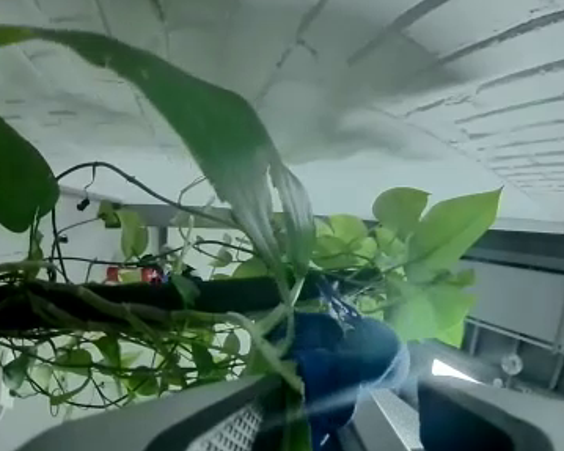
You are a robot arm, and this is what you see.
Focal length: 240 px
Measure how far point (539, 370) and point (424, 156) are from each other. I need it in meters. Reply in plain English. The segment joining point (539, 370) and point (424, 156) has a length of 2.593 meters.
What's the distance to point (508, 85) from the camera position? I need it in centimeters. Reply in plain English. Point (508, 85) has a depth from the camera of 18.7 centimeters.
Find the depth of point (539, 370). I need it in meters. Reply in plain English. Along the camera's viewing axis, point (539, 370) is 1.095 meters out.
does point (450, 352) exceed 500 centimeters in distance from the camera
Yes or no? no
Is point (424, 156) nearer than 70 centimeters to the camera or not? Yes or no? yes
